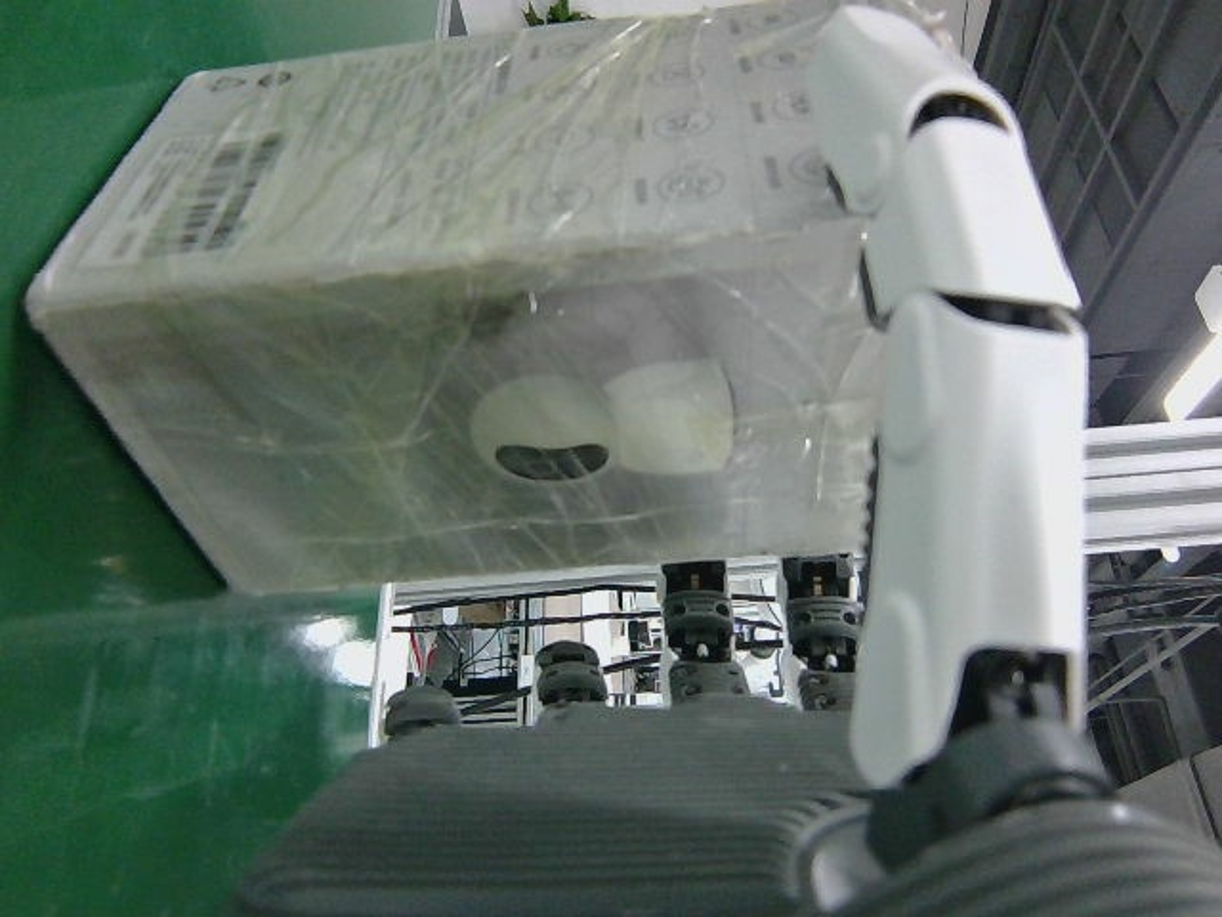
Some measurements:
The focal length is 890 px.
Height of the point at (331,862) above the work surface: 6.5 cm
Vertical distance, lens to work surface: 10.6 cm
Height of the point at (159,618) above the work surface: 0.0 cm
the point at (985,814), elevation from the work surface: 13.2 cm
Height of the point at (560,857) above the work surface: 9.1 cm
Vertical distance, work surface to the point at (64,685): 0.0 cm
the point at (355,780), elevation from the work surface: 6.4 cm
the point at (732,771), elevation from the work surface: 11.1 cm
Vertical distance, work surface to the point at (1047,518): 14.1 cm
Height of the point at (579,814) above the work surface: 9.3 cm
